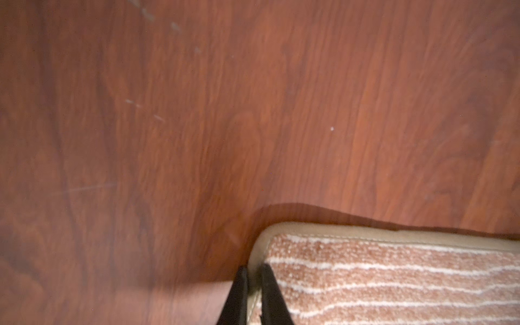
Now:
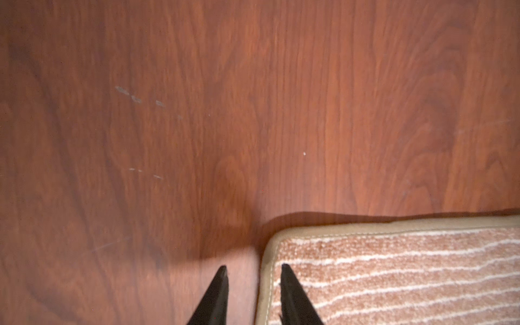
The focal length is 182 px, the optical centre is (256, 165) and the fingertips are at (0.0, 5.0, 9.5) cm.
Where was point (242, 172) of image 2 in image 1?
[259, 134]
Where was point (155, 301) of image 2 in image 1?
[133, 267]
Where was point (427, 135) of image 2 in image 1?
[463, 137]
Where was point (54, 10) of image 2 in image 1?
out of view
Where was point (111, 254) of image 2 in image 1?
[87, 201]
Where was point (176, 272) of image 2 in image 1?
[163, 236]
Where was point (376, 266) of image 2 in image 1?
[375, 276]
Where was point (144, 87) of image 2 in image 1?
[160, 2]
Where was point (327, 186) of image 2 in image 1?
[349, 171]
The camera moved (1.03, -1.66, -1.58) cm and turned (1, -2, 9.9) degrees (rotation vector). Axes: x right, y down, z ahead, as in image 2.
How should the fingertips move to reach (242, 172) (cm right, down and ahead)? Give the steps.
Match in image 1: (259, 134)
Lens distortion: small
Without the rotation = (259, 134) rotated by (-1, 2, -9.9) degrees = (260, 137)
Disparity in y = 137 − 172 = -35 px
Pixels from centre = 137 − 165 = -28 px
Depth = (focal length × move down − pixels from centre × move ahead) ÷ disparity = (182 × (-1.66) − (-28) × (-1.58)) ÷ (-35) = (-302.12 − 44.24) ÷ (-35) = -346.36 ÷ (-35) = 9.9 cm
Right of the camera = (x − centre x) × depth ÷ focal length = (242 − 256) × 9.9 ÷ 182 = -0.8 cm
Down from the camera = (y − centre y) × depth ÷ focal length = (172 − 165) × 9.9 ÷ 182 = 0.4 cm
Offset = (right, down, depth) − fingertips = (-0.8, 0.4, 9.9) − (0.0, 5.0, 9.5) = (-0.8, -4.6, 0.4) cm
If I closed now, would that point be between the fingertips? no
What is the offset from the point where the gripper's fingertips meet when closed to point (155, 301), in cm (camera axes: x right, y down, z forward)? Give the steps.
Match in image 1: (133, 267)
Lens distortion: small, but non-square pixels can throw off triangulation
Estimated depth ≈ 10.6 cm
Right of the camera ≈ -5.9 cm
Down from the camera ≈ 7.4 cm
Offset = (right, down, depth) − fingertips = (-5.9, 7.4, 10.6) − (0.0, 5.0, 9.5) = (-5.9, 2.4, 1.1) cm
If I closed now, would that point be between the fingertips? no
